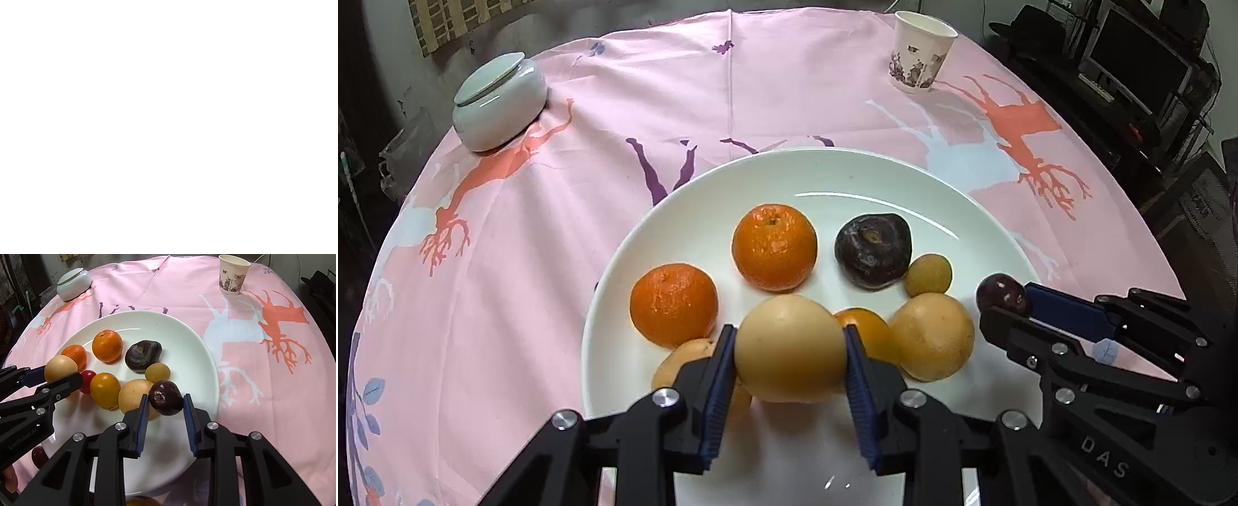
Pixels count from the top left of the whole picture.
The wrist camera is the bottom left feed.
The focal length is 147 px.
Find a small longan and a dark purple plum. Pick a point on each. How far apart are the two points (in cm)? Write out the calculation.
Small longan: pixel (157, 372), depth ≈ 16.1 cm
Dark purple plum: pixel (166, 397), depth ≈ 11.5 cm
Difference in the image plane ≈ 2.0 cm
Depth difference = 16.1 − 11.5 = 4.6 cm
Total distance = √(difference in the image plane² + depth difference²) = √(2.0² + 4.6²) = 5.0 cm
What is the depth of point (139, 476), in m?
0.111
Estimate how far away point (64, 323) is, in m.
0.311
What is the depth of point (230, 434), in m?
0.066
